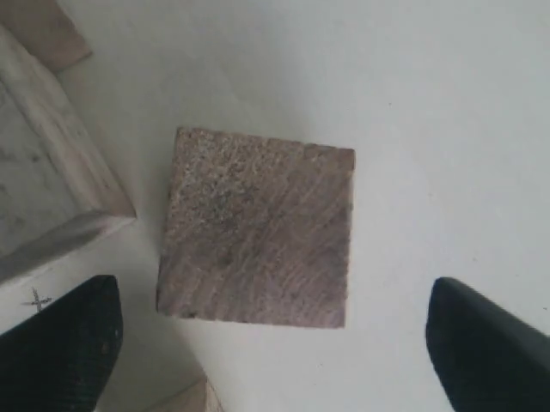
depth of the third-largest pale wooden cube at pixel (259, 227) = 11.3 cm
depth of the spot at pixel (417, 327) = 16.3 cm
depth to the spot at pixel (229, 69) = 16.4 cm
estimated depth of the spot at pixel (358, 351) = 15.9 cm
